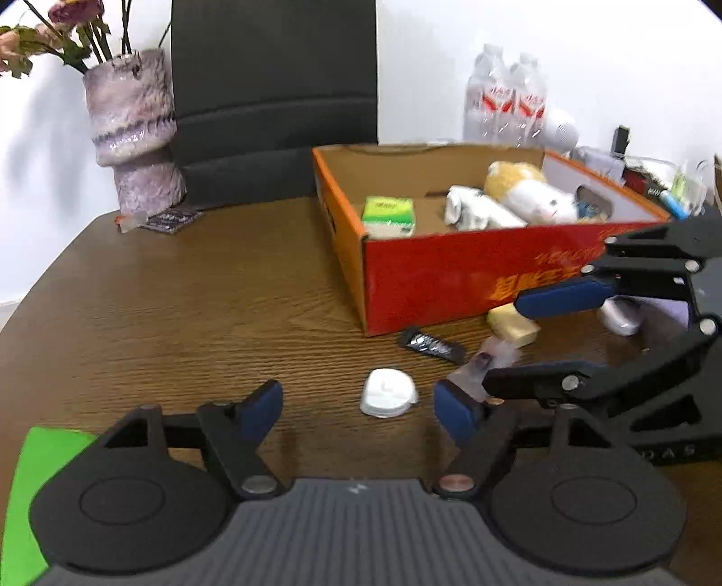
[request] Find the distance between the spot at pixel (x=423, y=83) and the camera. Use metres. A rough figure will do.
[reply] 0.44 m
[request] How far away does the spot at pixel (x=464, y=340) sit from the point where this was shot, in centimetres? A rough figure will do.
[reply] 21 cm
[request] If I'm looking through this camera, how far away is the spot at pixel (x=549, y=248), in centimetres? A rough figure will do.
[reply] 19 cm
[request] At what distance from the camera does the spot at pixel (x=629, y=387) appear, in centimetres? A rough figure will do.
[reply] 8 cm
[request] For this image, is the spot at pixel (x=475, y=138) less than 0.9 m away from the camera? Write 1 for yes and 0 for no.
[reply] 1
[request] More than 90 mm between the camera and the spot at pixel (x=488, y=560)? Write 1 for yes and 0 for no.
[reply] 0
